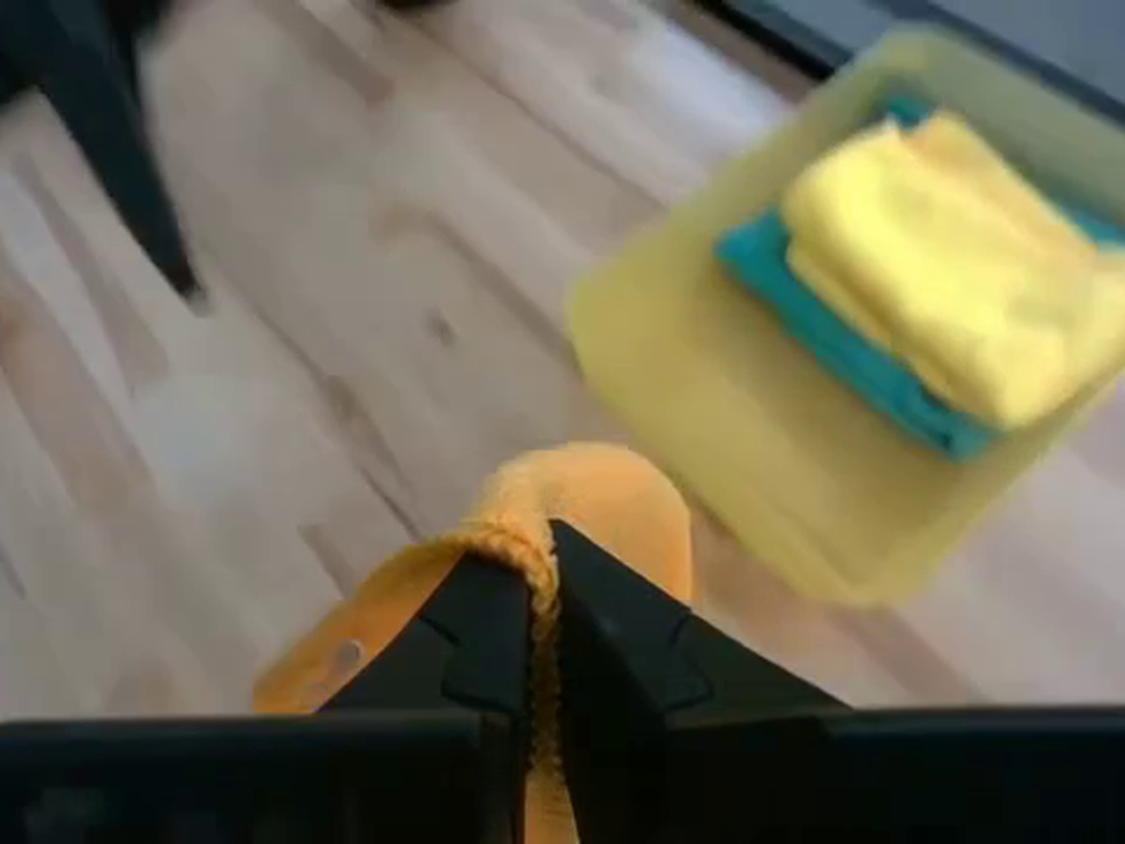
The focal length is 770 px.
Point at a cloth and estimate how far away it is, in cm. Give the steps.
Position in the image: (877, 376)
Edges: (738, 228), (966, 458)
Size in the image = √((966 - 738)² + (458 - 228)²) = 324 px
Physical size ≈ 15.7 cm
Depth = focal length · physical size / size in the image = 770 · 15.7 / 324 = 37.3 cm
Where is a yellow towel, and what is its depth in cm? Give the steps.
Position in the image: (938, 254)
Edges: (814, 165), (1109, 368)
Size in the image = √((1109 - 814)² + (368 - 165)²) = 358 px
Physical size ≈ 15.4 cm
Depth = focal length · physical size / size in the image = 770 · 15.4 / 358 = 33.1 cm
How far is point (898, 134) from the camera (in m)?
0.381
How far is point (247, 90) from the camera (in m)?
0.527
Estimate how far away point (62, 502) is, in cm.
41.3
